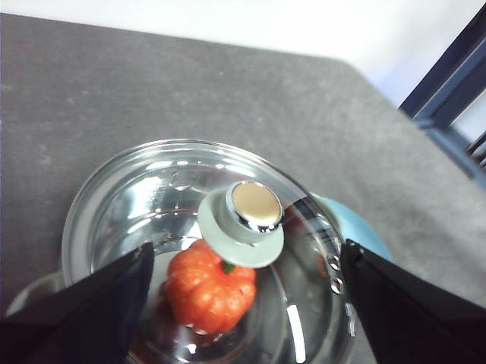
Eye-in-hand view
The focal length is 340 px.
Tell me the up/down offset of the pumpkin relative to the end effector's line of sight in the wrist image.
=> Down: 11.3 centimetres
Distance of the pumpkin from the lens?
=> 28.5 centimetres
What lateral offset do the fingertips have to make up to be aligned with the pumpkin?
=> Left: 3.3 centimetres
